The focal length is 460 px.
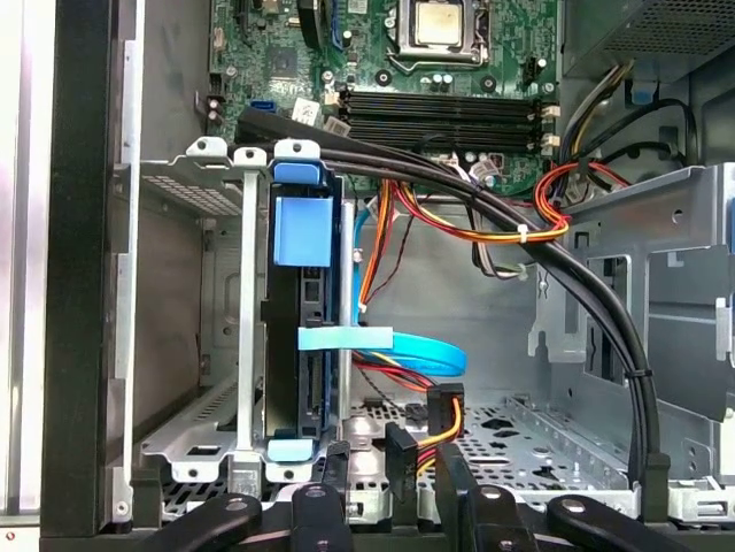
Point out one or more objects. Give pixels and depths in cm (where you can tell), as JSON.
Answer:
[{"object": "drive cage", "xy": [247, 345], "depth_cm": 17.5}, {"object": "blue flat cable", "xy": [401, 345]}, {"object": "disk", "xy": [308, 358], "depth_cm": 17.8}]

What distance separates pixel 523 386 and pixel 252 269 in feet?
0.794

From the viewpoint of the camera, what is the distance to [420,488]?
0.163 m

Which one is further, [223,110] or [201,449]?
[223,110]

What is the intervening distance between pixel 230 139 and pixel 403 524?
0.854ft

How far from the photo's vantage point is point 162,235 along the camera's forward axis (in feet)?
0.803

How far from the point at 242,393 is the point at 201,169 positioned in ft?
0.304

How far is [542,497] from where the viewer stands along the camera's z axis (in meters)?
0.167

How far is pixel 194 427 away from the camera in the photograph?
20.3 cm

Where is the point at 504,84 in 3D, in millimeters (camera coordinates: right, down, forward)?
(98, -141, 322)

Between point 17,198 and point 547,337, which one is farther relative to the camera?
point 17,198

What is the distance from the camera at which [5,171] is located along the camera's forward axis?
31.7 cm

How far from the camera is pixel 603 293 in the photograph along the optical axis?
218mm

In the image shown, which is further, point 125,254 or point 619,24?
point 619,24

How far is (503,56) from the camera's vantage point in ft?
1.060

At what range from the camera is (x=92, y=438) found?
0.152 meters

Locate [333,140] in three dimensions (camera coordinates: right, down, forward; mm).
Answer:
(-18, -76, 243)

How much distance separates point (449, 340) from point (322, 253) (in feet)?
0.611
